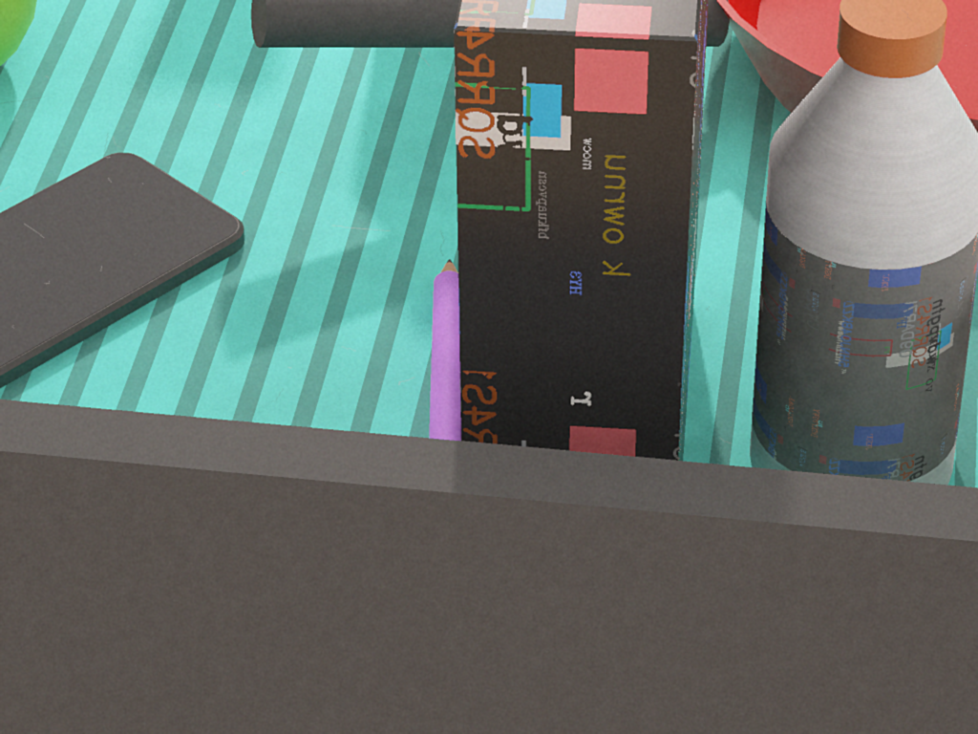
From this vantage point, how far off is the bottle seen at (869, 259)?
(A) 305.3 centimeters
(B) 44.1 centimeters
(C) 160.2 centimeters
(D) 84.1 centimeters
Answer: D
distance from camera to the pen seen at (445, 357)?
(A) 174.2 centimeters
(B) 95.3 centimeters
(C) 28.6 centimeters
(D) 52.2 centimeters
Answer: B
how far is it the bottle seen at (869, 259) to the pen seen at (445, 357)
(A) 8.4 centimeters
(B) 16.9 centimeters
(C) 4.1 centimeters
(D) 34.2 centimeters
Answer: B
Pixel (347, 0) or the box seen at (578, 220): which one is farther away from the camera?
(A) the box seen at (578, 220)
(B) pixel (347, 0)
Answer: B
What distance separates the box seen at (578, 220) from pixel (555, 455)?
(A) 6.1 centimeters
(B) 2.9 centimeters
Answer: A
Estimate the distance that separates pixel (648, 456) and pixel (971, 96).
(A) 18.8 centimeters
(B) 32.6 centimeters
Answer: B
